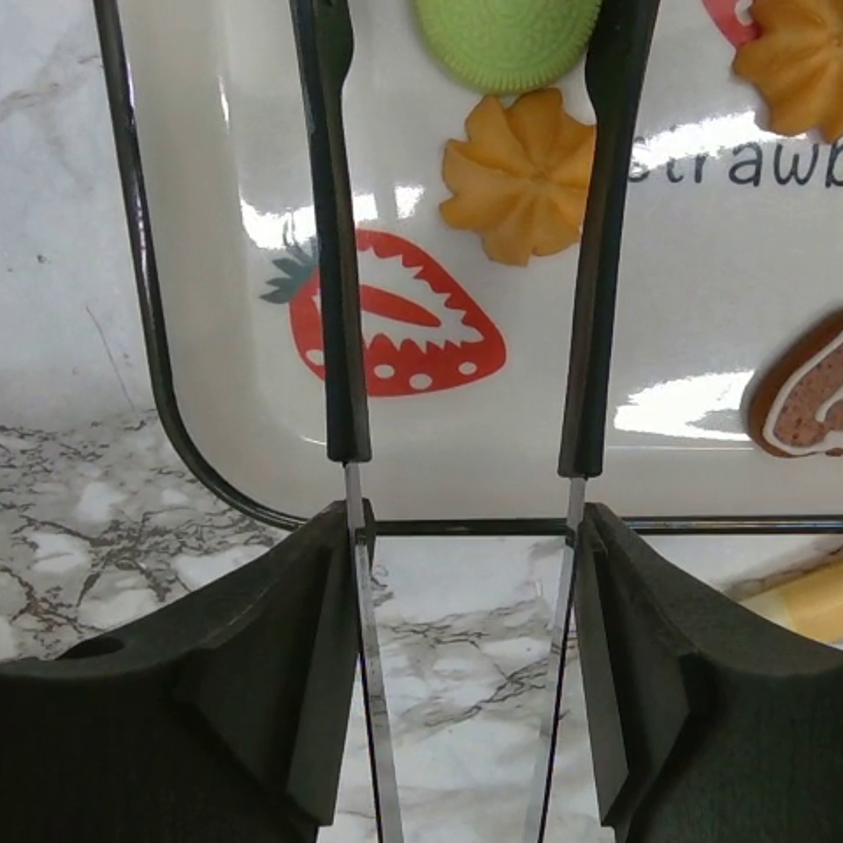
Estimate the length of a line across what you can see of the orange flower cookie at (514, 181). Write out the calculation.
Real span ≈ 4.1 cm
Edge pixels: (505, 261), (525, 96)
Span in the image = √((525 - 505)² + (261 - 96)²) = 166 px
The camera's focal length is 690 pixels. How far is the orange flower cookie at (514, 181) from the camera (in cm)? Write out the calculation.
Distance from the camera = focal length · real span / span in the image = 690 · 4.1 / 166 = 17.0 cm
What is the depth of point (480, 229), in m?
0.181
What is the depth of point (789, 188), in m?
0.184
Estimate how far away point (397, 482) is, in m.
0.205
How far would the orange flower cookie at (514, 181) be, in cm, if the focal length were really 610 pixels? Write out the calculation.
Distance from the camera = focal length · real span / span in the image = 610 · 4.1 / 166 = 15.1 cm
